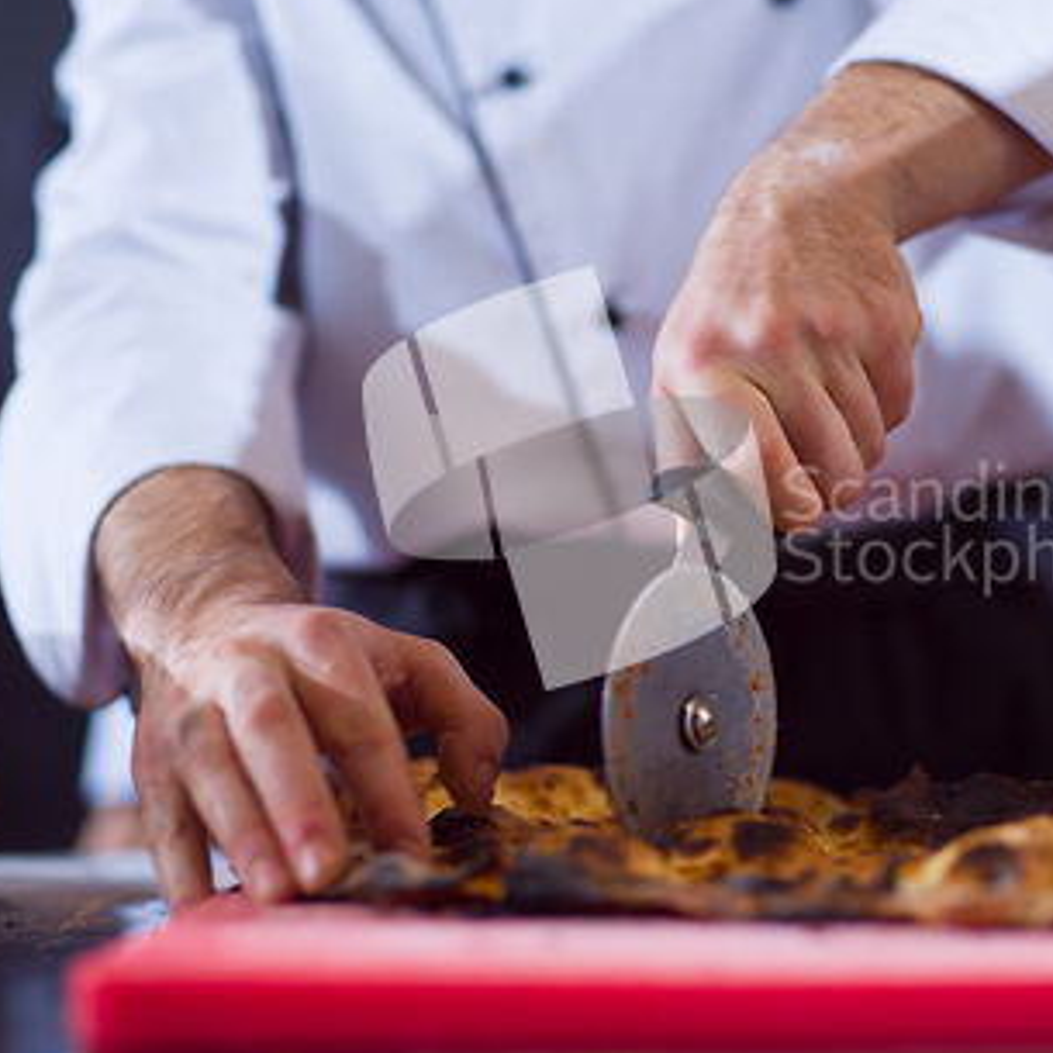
[INFO] the baked pizza at (902, 854) depth value (centimetres): 68.3
[INFO] the baked pizza at (902, 854) → the pizza cutter at (688, 681) length (centimetres): 9.0
[INFO] the surface at (650, 647) z-depth (centimetres): 69.2
[INFO] dist the surface at (650, 647) to the surface at (371, 333) (centimetres): 41.6
[INFO] the pizza cutter at (688, 681) camera distance (centimetres): 70.6
[INFO] depth at the surface at (864, 115) (centimetres): 83.5
